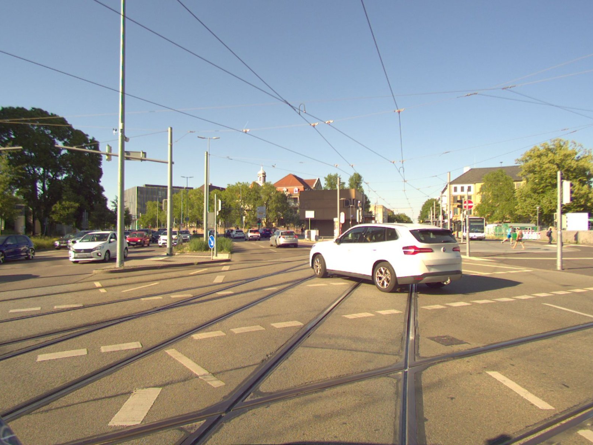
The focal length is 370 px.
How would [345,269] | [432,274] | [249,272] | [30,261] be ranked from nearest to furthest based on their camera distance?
1. [432,274]
2. [345,269]
3. [249,272]
4. [30,261]

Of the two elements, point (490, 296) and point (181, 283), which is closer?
point (490, 296)

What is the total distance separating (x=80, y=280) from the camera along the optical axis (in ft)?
37.7

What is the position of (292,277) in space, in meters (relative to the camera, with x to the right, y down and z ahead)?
(-0.15, 1.77, 12.20)

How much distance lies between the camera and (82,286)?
10161mm

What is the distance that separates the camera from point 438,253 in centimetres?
805

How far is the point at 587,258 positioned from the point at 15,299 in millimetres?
26643

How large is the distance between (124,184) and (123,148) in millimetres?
1320

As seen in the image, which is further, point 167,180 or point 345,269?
point 167,180

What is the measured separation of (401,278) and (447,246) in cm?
123

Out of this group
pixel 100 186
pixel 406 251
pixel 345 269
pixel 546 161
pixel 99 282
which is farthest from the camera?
pixel 546 161

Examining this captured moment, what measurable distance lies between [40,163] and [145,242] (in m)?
30.0

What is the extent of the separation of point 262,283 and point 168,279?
3202 mm

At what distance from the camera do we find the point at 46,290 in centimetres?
918

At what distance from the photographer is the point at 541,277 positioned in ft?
42.1

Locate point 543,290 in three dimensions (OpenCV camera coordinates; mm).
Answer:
(6406, 1711, 10124)

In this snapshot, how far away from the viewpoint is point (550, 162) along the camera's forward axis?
3249 inches

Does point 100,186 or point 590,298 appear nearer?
point 590,298

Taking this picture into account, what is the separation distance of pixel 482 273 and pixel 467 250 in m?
0.74

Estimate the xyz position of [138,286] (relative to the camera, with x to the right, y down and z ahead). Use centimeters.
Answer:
(-456, 178, 1037)

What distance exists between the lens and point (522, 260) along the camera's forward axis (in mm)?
20806

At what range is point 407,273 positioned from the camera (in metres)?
8.29

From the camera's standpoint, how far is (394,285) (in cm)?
862
